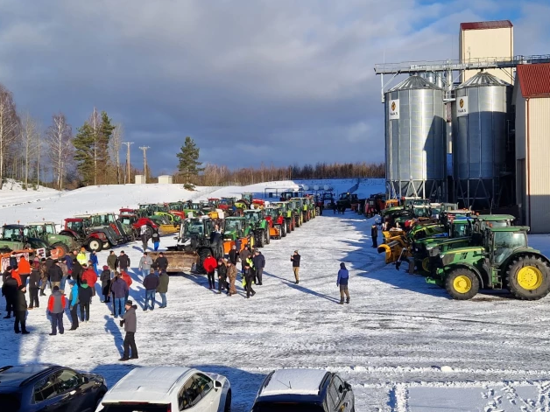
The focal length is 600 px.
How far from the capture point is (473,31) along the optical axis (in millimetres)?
56791

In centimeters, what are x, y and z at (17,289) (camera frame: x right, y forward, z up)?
(-629, 1468, -203)

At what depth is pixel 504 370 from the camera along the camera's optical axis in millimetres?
10512

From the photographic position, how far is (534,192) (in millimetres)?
32875

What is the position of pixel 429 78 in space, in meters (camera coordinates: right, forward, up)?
(13.79, 53.90, 11.41)

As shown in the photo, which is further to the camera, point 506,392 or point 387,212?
point 387,212

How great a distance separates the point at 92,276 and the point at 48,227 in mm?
14266

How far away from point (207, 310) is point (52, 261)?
581 centimetres

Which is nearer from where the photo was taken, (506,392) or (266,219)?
(506,392)

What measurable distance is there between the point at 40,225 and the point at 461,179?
30790 mm

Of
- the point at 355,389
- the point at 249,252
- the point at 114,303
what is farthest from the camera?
the point at 249,252

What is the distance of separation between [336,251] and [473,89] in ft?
77.9

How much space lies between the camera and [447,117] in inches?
2141

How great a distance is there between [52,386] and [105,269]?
10346 millimetres

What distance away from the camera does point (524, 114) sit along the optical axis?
34.5 meters

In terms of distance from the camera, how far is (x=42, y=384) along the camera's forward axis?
7.67 meters

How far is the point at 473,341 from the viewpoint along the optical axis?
41.1ft

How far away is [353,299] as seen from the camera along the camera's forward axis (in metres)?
17.3

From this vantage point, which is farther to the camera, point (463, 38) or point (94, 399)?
point (463, 38)

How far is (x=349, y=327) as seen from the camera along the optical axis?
14.1m

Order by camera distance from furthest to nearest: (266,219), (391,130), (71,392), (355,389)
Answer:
(391,130)
(266,219)
(355,389)
(71,392)

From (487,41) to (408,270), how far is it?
4237 cm

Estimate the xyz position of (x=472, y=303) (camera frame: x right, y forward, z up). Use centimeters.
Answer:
(528, 1617, -263)
